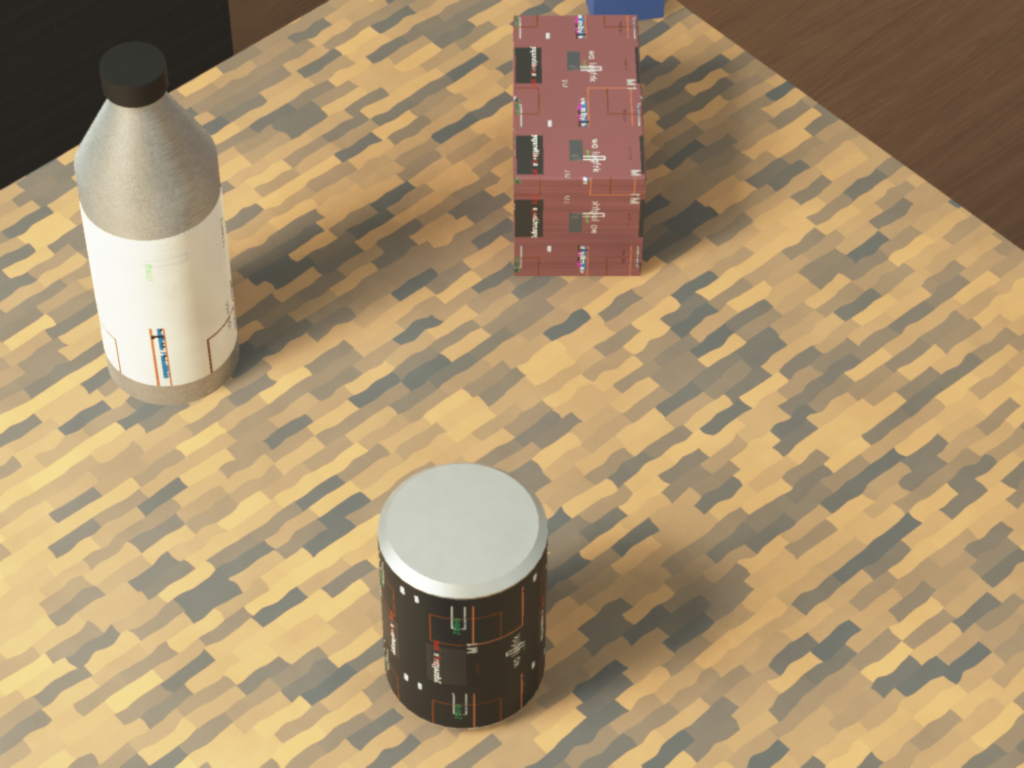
In terms of distance to the camera, between the can at (463, 594) and the box at (577, 146) the larger belongs to the box.
In terms of distance to the camera, between pixel (711, 15) and pixel (539, 669) the larger belongs to pixel (711, 15).
In terms of distance to the camera, between pixel (623, 222) and pixel (483, 661) the larger belongs to pixel (623, 222).
The camera depth at the bottle at (156, 236) is 1.26 m.
The distance from the camera to pixel (174, 383) is 1.34 m.
Pixel (809, 372) sits 1.37 m from the camera.
Pixel (277, 675) appears at a camera distance of 1.25 m.
